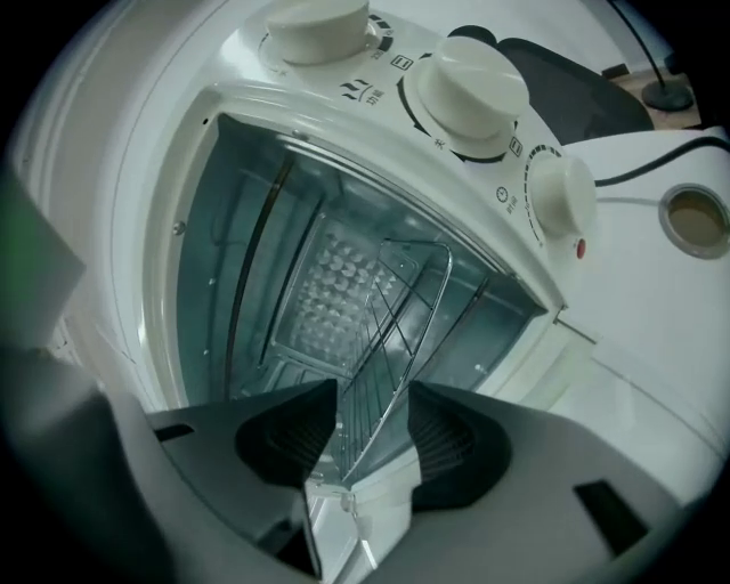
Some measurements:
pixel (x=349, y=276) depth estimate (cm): 31
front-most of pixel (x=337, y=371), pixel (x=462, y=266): pixel (x=462, y=266)
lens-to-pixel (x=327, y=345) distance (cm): 36
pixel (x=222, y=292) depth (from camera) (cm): 11
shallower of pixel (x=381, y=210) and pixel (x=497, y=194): pixel (x=497, y=194)
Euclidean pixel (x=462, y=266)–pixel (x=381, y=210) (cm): 8
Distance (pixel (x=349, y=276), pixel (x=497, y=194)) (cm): 28
